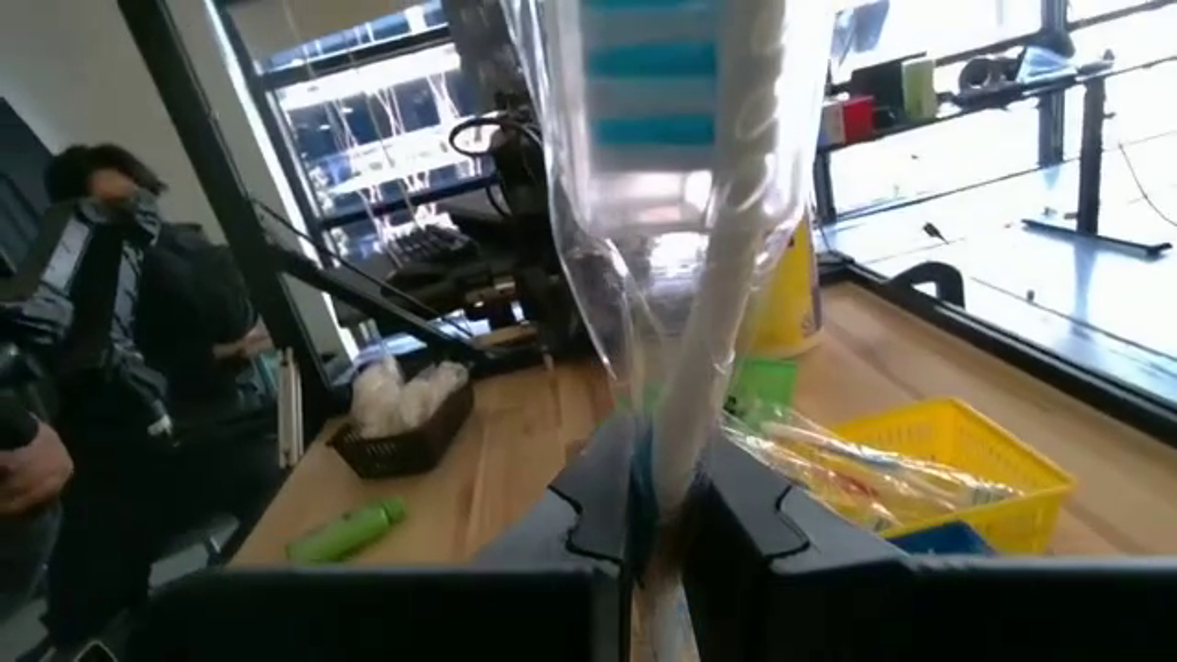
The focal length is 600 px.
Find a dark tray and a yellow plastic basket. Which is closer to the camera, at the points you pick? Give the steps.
Dark tray: at (407, 453), depth: about 59.4 cm
Yellow plastic basket: at (938, 431), depth: about 39.9 cm
Comparison: 39.9 < 59.4
Answer: yellow plastic basket
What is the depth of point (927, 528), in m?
0.303
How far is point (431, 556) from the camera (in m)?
0.475
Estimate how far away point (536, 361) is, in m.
0.800
